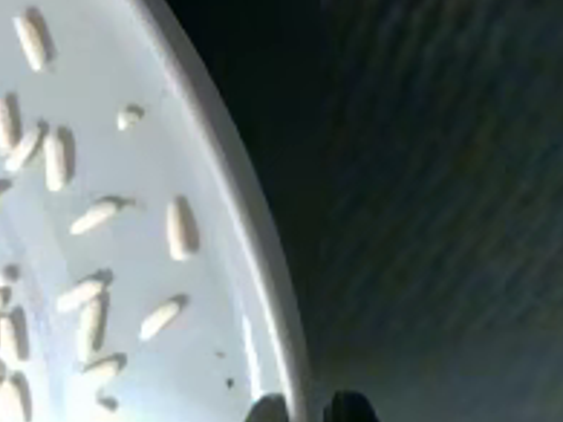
### How far from the spot at pixel (524, 261) is the spot at pixel (41, 224) (millimetres)? No need to be exact.
about 86 mm

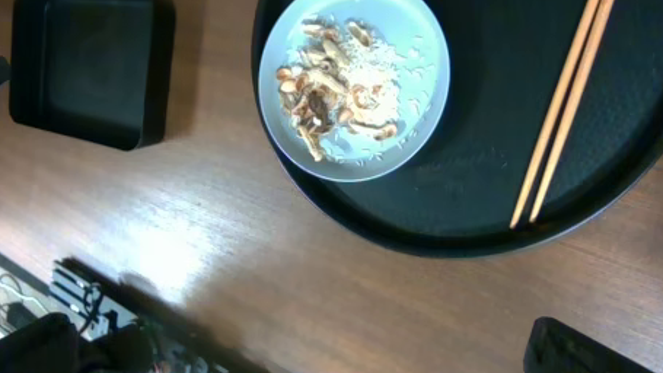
### How far from the spot at pixel (158, 332) is the spot at pixel (432, 127) (millimetres)? No need to be exact.
about 404 mm

